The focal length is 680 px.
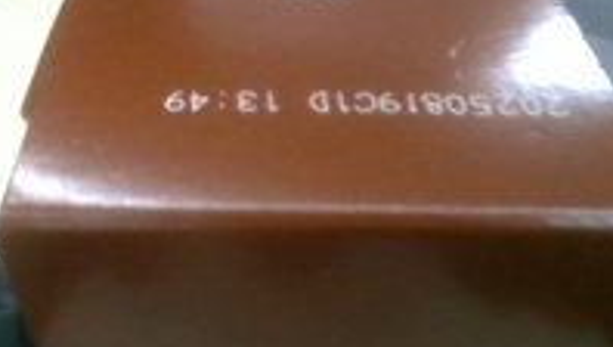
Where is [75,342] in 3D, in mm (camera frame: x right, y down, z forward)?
(-22, 16, 62)

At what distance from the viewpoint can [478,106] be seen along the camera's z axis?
6.5cm

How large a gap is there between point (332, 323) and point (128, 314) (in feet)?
0.061

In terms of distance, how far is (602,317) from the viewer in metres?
0.064

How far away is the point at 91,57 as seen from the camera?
67 millimetres

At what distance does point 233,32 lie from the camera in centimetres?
7.1

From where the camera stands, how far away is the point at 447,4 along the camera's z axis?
0.256ft

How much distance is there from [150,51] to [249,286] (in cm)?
2.7

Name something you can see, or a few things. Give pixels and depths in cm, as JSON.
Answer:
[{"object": "brown carton", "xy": [332, 237], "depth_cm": 5.5}]

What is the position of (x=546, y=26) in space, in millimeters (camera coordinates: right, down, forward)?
(26, -16, 76)

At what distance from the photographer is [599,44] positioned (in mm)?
1648

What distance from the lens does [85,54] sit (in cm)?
6.7

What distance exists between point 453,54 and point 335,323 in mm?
30

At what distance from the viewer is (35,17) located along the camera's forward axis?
1.374 ft

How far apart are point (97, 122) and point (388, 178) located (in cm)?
2.6
